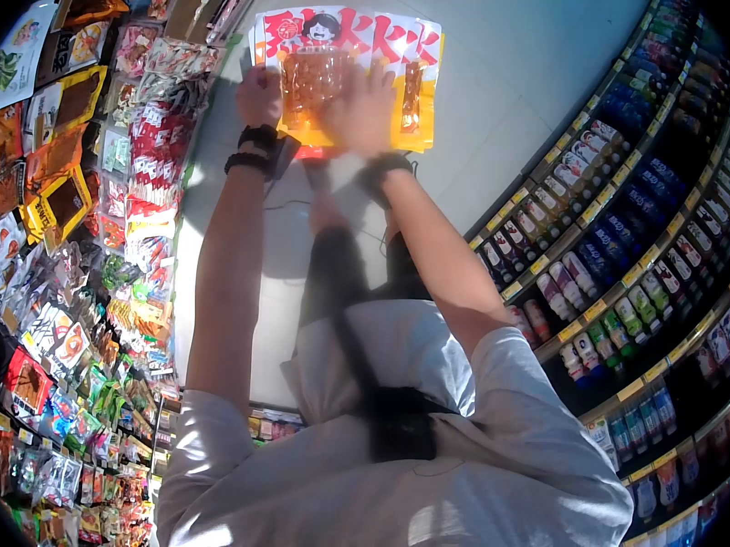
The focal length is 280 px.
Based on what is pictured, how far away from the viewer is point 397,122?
0.44 meters

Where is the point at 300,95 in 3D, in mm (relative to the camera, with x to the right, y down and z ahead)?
(-105, -294, 387)

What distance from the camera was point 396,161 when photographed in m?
0.32

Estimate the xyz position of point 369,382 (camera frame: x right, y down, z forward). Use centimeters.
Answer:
(0.6, 16.1, 39.3)

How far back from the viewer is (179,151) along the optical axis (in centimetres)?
70.3

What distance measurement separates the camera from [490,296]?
10.73 inches

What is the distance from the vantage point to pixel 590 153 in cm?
80.7

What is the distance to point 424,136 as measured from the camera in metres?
0.46

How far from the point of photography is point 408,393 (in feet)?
1.25

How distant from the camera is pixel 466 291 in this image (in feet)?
0.90

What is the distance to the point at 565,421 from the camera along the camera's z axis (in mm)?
167

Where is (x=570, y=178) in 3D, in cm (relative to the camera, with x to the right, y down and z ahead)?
(87.4, -40.6, 90.8)
